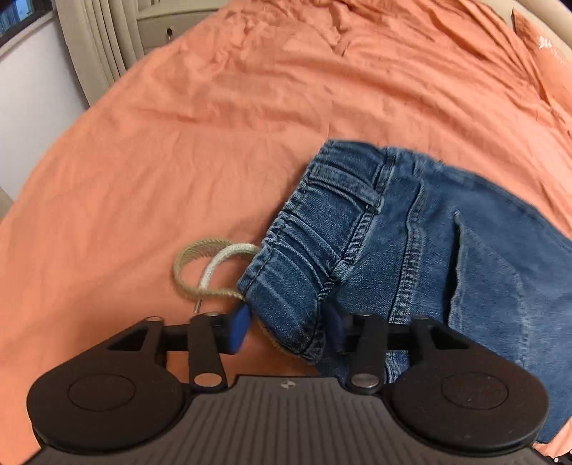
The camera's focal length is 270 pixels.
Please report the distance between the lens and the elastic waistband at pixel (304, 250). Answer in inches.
6 inches
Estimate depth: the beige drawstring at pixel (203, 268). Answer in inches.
7 inches
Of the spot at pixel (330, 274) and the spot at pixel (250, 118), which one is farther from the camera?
the spot at pixel (250, 118)
